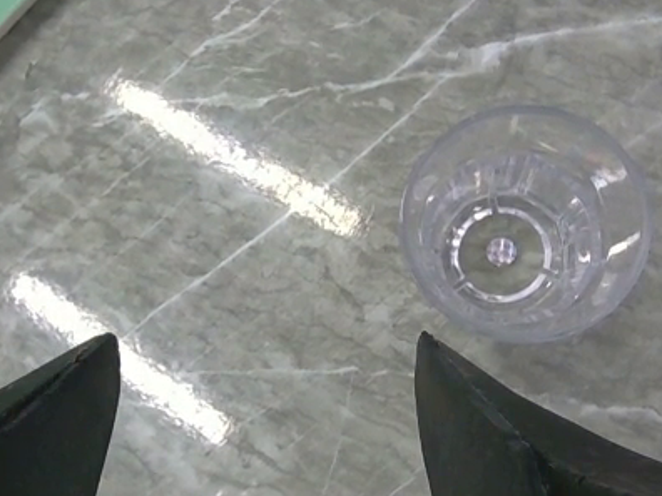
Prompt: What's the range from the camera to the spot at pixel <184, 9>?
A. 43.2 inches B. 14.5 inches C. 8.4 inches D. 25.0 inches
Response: B. 14.5 inches

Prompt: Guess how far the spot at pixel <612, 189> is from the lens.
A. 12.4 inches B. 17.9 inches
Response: A. 12.4 inches

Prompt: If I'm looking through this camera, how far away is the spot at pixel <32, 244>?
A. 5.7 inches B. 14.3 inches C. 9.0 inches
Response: B. 14.3 inches

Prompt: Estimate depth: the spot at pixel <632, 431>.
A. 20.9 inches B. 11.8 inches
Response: B. 11.8 inches

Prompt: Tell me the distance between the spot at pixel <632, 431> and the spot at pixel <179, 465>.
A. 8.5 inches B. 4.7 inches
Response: A. 8.5 inches

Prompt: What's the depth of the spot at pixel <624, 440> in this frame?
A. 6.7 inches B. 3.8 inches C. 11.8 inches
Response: C. 11.8 inches

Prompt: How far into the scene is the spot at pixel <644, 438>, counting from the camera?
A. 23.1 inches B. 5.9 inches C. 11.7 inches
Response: C. 11.7 inches

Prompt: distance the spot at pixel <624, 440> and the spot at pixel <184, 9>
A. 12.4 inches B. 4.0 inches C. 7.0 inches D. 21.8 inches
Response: A. 12.4 inches

